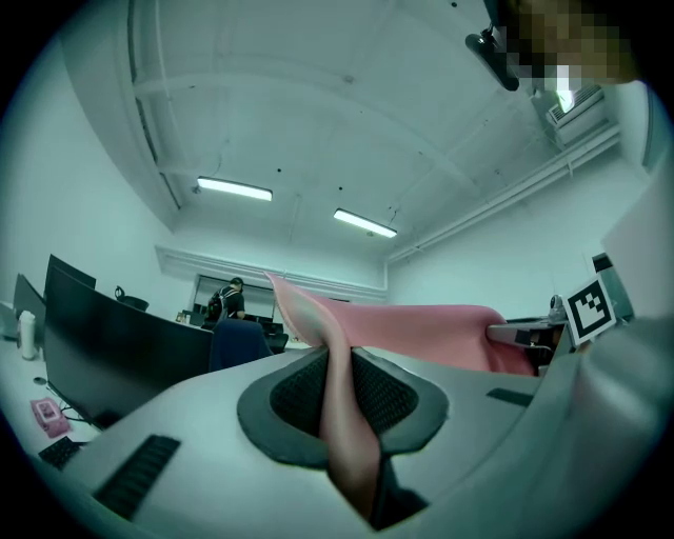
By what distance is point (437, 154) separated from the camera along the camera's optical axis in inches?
66.31

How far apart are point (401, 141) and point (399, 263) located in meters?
2.826

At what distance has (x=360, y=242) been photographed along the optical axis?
13.656 feet

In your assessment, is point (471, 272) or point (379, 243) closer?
point (471, 272)

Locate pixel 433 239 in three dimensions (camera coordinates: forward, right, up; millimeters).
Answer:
(2676, 1753, 521)

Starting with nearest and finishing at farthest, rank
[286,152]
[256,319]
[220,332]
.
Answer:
1. [220,332]
2. [286,152]
3. [256,319]

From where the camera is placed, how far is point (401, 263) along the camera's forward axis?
12.600 feet

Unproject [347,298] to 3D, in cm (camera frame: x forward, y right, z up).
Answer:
(383.0, 19.6, -76.1)

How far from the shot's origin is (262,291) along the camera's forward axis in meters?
3.206

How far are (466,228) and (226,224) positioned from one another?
187.27 inches

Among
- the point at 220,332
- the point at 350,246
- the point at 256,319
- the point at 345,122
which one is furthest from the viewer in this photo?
the point at 350,246

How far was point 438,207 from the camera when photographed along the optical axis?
8.648 feet

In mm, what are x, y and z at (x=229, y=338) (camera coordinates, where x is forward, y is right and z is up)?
(852, -707, -458)

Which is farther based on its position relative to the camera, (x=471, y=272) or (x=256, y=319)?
(x=256, y=319)

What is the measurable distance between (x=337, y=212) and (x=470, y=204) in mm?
2500

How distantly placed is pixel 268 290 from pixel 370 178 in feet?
9.693

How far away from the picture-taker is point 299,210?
3074mm

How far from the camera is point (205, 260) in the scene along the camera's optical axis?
7.857ft

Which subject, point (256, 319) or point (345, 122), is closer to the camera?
point (345, 122)

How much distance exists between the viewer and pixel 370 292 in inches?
144.78

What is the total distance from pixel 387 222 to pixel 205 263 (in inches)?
146.87

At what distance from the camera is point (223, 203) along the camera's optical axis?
2854 mm

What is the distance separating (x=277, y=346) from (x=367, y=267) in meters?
2.850
